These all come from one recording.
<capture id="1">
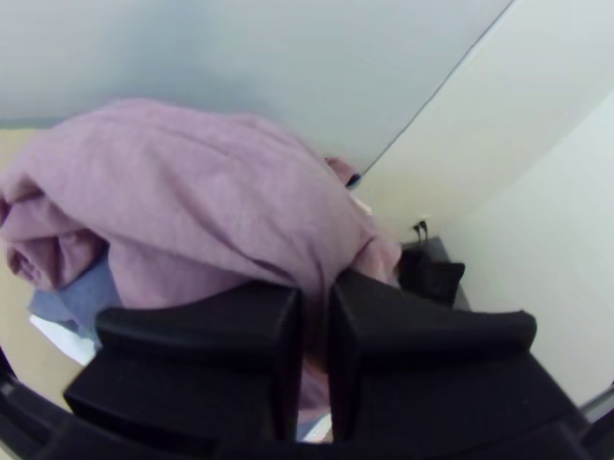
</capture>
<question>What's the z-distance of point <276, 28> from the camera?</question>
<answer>29.6 cm</answer>
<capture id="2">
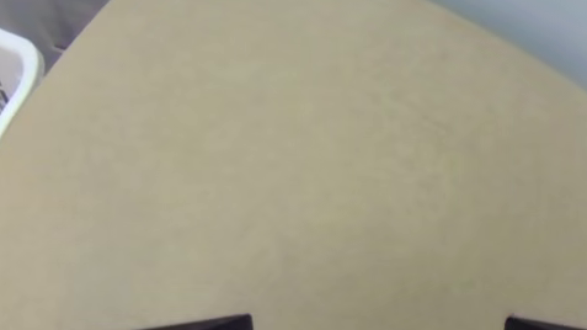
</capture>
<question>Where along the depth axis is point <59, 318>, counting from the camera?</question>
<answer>24.0 cm</answer>
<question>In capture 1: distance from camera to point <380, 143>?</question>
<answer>59.0 cm</answer>
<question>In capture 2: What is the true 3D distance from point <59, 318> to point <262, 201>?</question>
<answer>16.4 cm</answer>
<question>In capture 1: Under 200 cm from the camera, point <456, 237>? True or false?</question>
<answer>true</answer>
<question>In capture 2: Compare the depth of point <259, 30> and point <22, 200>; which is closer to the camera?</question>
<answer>point <22, 200></answer>
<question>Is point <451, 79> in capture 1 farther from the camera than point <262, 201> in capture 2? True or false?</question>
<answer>true</answer>
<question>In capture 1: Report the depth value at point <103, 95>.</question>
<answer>29.1 cm</answer>
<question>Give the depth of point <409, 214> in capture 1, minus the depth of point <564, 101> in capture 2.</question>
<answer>70.3 cm</answer>
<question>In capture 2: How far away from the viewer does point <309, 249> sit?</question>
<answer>27.7 cm</answer>
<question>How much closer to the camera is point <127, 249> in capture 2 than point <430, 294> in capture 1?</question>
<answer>112.2 cm</answer>
